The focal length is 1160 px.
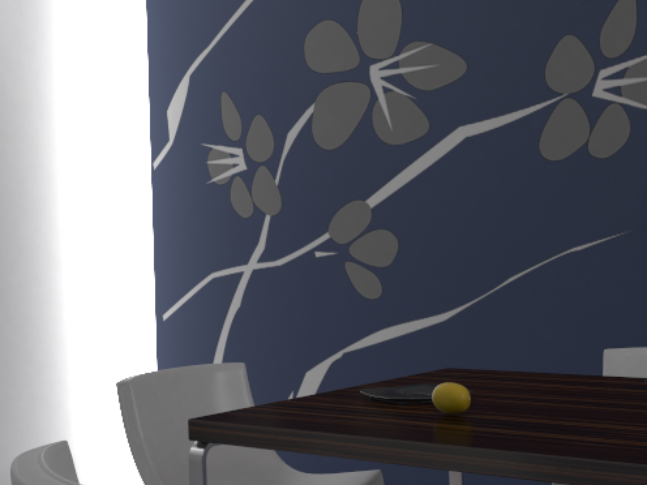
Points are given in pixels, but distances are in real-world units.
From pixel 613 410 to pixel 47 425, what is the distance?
3.38 meters

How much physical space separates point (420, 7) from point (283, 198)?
1018mm

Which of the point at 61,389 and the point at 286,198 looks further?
the point at 61,389

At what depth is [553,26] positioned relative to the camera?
4.27 m

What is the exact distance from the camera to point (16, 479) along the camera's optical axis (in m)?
1.86

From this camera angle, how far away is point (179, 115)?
17.6ft

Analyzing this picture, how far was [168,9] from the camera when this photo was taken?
540 centimetres

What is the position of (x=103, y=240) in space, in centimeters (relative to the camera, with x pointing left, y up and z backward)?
(108, 1, -563)

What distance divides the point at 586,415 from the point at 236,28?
311 centimetres

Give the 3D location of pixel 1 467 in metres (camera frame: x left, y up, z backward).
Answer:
(1.43, -1.00, -5.10)

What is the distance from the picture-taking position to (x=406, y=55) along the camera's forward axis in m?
4.64

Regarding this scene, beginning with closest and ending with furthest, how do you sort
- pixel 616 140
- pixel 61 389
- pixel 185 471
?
pixel 185 471 < pixel 616 140 < pixel 61 389

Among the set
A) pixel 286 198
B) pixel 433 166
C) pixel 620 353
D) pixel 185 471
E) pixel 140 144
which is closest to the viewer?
pixel 185 471

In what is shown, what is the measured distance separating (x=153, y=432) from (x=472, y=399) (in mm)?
947

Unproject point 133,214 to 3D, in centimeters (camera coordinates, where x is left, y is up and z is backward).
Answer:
(96, 14, -580)

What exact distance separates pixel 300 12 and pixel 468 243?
1.26 metres

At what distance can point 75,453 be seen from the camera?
545 centimetres

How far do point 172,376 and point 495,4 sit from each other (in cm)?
197

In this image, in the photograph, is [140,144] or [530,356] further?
[140,144]

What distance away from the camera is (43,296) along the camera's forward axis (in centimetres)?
531

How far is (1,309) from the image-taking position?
5111mm

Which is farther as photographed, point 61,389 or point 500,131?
point 61,389

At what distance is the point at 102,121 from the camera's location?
564cm
